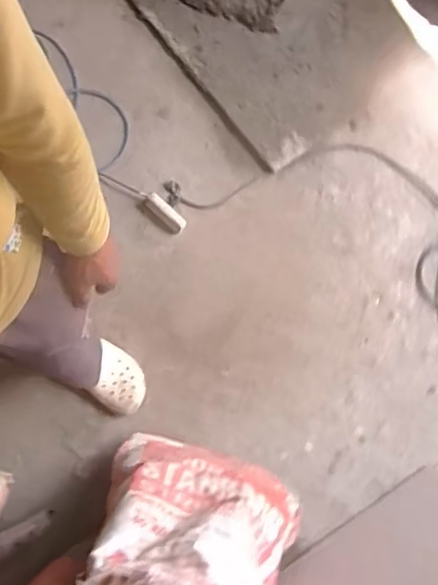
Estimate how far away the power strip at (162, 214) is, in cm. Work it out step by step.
Opposite edges: (142, 195), (183, 231)
Real size: about 12.8 cm
Size in the image = sqrt((183 - 142)^2 + (231 - 195)^2) = 55 px
Focal length: about 590 px
Distance from the camera = focal length * real size / size in the image = 590 * 12.8 / 55 = 137.3 cm
